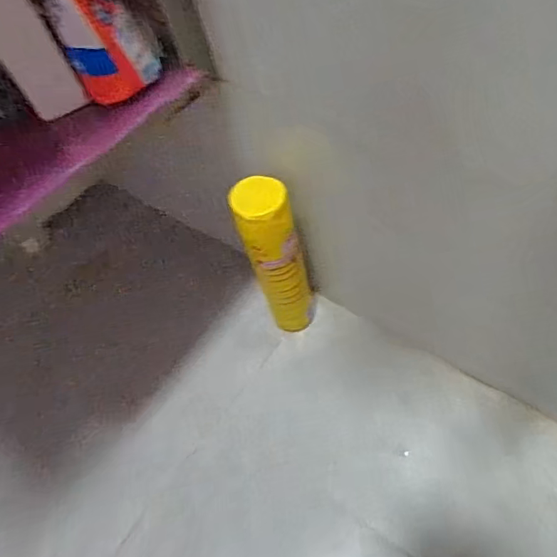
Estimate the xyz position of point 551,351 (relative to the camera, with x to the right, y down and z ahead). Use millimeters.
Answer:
(355, 94, 594)

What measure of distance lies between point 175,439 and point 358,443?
0.821 ft

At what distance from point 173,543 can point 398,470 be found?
289 mm

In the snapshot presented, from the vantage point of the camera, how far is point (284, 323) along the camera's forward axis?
73.8cm

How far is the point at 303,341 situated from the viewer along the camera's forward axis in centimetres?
73.3

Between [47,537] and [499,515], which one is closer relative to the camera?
[499,515]

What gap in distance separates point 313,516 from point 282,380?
175mm

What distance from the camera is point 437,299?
2.152 feet

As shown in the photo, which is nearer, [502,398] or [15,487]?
[502,398]

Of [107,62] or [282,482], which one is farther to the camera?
[282,482]

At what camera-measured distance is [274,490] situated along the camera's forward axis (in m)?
0.637

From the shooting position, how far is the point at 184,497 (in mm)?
667

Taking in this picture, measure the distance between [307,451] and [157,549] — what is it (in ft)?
0.687

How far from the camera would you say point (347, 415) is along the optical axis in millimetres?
655

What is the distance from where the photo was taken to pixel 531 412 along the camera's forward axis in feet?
2.011

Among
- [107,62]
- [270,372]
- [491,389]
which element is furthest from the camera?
[270,372]

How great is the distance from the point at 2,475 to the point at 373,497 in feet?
1.570

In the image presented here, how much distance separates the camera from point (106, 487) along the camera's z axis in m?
0.690

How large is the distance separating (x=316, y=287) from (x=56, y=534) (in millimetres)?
444

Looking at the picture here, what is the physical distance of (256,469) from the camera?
2.151 ft

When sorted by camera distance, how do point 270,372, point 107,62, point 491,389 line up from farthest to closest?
1. point 270,372
2. point 491,389
3. point 107,62

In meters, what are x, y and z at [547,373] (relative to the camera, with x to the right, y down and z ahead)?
(0.352, 0.123, 0.601)

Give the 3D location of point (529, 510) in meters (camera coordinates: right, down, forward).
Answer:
(0.302, 0.274, 0.569)
